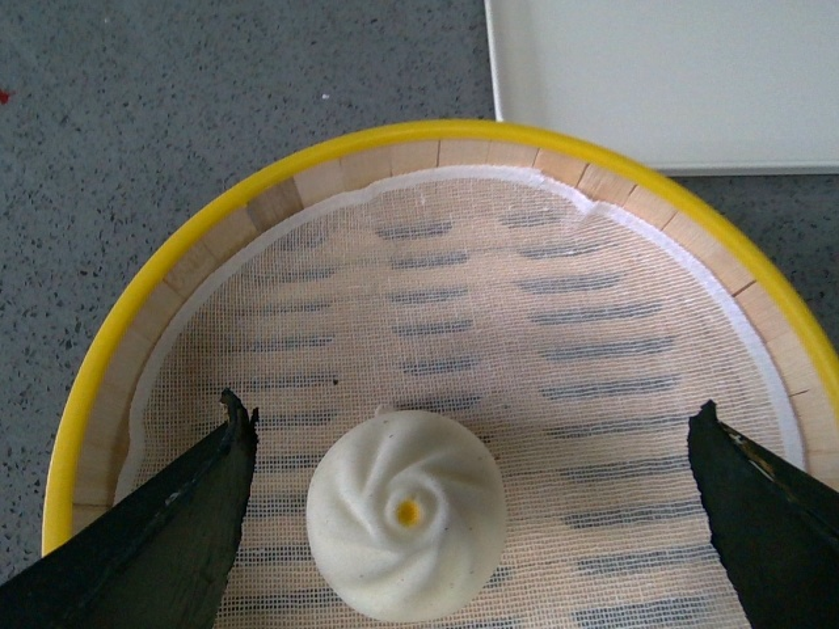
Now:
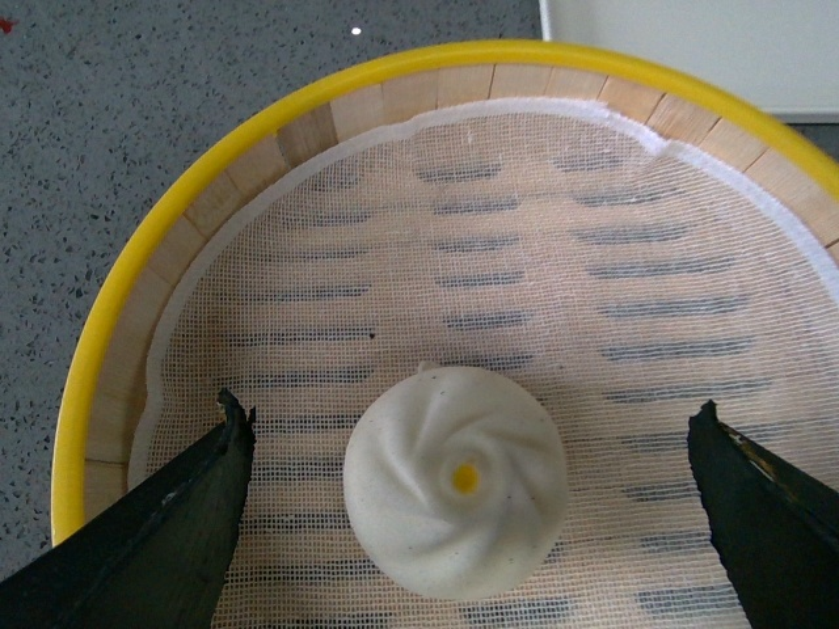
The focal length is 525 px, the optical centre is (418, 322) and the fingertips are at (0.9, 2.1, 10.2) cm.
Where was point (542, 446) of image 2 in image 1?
[480, 482]
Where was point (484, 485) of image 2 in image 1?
[424, 518]
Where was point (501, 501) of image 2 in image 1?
[439, 532]
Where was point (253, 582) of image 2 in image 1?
[226, 612]
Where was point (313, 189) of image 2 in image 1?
[282, 249]
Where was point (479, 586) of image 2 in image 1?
[424, 609]
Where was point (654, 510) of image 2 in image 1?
[590, 536]
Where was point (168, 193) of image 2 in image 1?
[150, 264]
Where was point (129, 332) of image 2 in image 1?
[114, 386]
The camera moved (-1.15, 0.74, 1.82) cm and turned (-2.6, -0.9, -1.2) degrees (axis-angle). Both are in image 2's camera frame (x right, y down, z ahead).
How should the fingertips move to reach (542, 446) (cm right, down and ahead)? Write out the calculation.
Match in image 1: (480, 482)
Lens distortion: small
Corrected for the turn = (480, 482) rotated by (2.6, 0.9, 1.2) degrees = (484, 458)
Disparity in x = 484 - 542 = -58 px
Pixels from centre = 484 - 418 = 66 px
Depth = (focal length * move right - pixels from centre * move ahead) / disparity = (525 * (-1.15) - 66 * 1.82) / (-58) = (-603.75 - 120.12) / (-58) = -723.87 / (-58) = 12.5 cm
Right of the camera = (x - centre x) * depth / focal length = (542 - 418) * 12.5 / 525 = 3.0 cm
Down from the camera = (y - centre y) * depth / focal length = (446 - 322) * 12.5 / 525 = 3.0 cm
From the fingertips = (right, down, depth) - fingertips = (3.0, 3.0, 12.5) - (0.9, 2.1, 10.2) = (2.1, 0.9, 2.3) cm
If I closed now, would that point be between the fingertips? no
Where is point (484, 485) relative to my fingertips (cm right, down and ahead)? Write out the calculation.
Match in image 1: (424, 518)
Lens distortion: small
Corrected for the turn = (424, 518) rotated by (2.6, 0.9, 1.2) degrees = (428, 492)
Disparity in x = 428 - 484 = -56 px
Pixels from centre = 428 - 418 = 10 px
Depth = (focal length * move right - pixels from centre * move ahead) / disparity = (525 * (-1.15) - 10 * 1.82) / (-56) = (-603.75 - 18.2) / (-56) = -621.95 / (-56) = 11.1 cm
Right of the camera = (x - centre x) * depth / focal length = (484 - 418) * 11.1 / 525 = 1.4 cm
Down from the camera = (y - centre y) * depth / focal length = (485 - 322) * 11.1 / 525 = 3.4 cm
From the fingertips = (right, down, depth) - fingertips = (1.4, 3.4, 11.1) - (0.9, 2.1, 10.2) = (0.5, 1.3, 0.9) cm
If I closed now, would that point be between the fingertips? maybe
